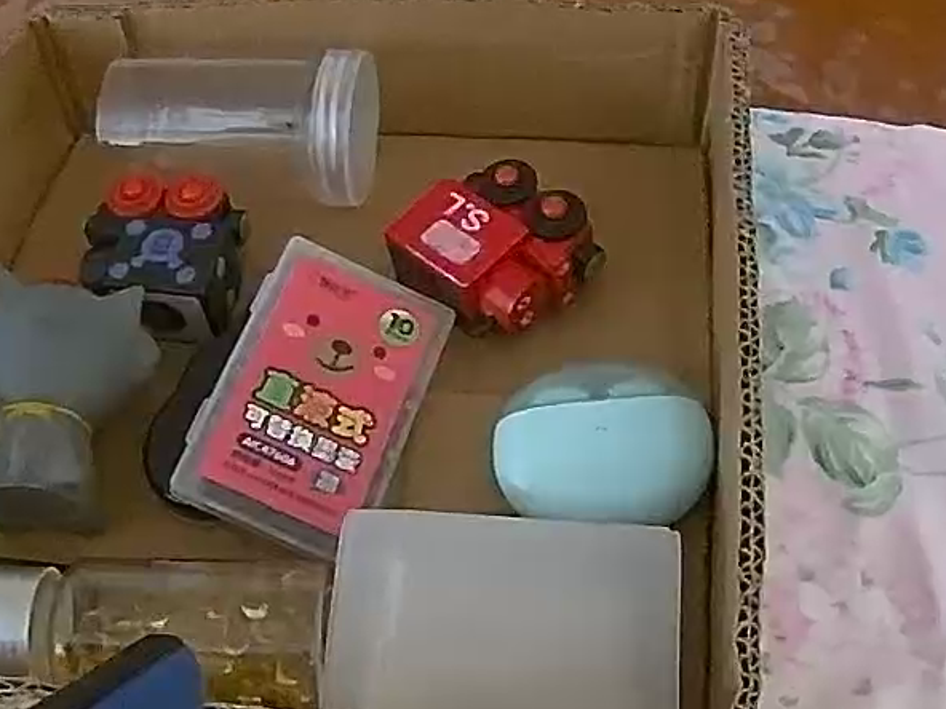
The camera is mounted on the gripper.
Input: Rotating the image by a half turn, which half holds the cardboard box at <735, 404>, left or right?
Output: left
Input: Nudge the toy truck a little rightward in the picture: are the jar and the toy truck then further apart or closer together?
Output: further apart
Input: Which image direction, left or right, takes a centred tool away from the card case at <320, 396>?
Output: right
